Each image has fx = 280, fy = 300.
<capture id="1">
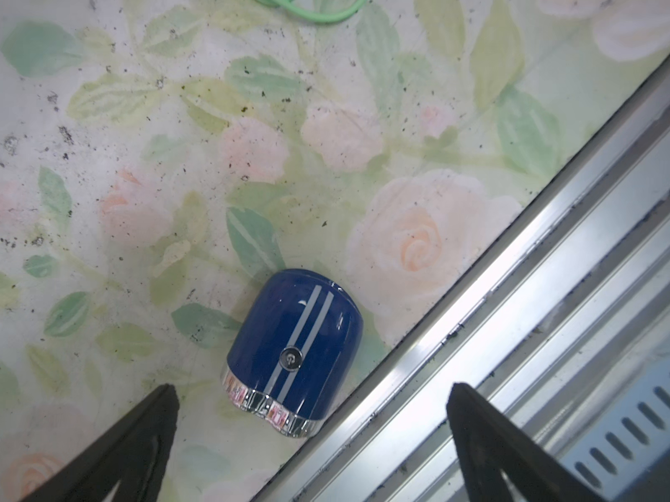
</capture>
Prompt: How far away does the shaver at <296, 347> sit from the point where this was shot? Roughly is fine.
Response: 12 centimeters.

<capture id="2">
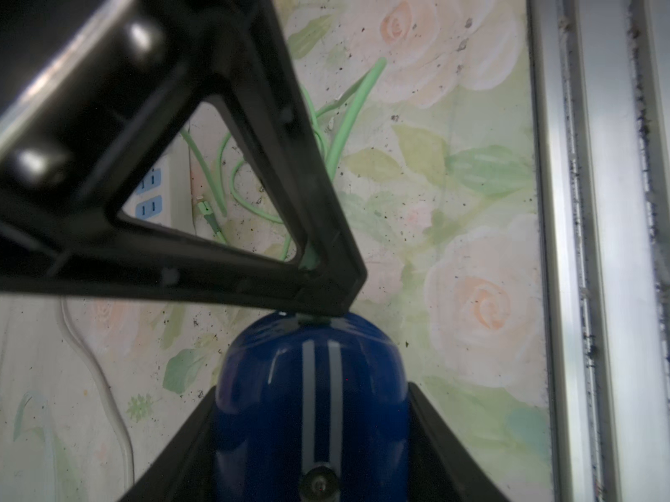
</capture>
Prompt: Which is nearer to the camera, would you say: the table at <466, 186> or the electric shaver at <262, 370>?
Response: It looks like the electric shaver is nearer.

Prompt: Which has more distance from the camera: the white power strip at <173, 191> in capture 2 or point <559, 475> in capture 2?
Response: The white power strip at <173, 191> in capture 2 is the farther one.

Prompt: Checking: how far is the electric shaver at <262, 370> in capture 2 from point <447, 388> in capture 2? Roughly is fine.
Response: Around 14 centimeters.

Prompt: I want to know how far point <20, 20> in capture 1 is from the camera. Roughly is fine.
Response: The depth is 15 centimeters.

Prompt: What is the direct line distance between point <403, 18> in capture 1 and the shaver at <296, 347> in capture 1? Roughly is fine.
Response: approx 16 centimeters

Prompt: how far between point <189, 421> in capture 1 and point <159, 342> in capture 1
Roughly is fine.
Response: About 5 centimeters, straight-line.

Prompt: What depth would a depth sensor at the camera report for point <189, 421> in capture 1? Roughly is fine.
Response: The camera is 16 centimeters from point <189, 421> in capture 1.

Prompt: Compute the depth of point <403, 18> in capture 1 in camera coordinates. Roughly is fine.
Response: About 14 centimeters.

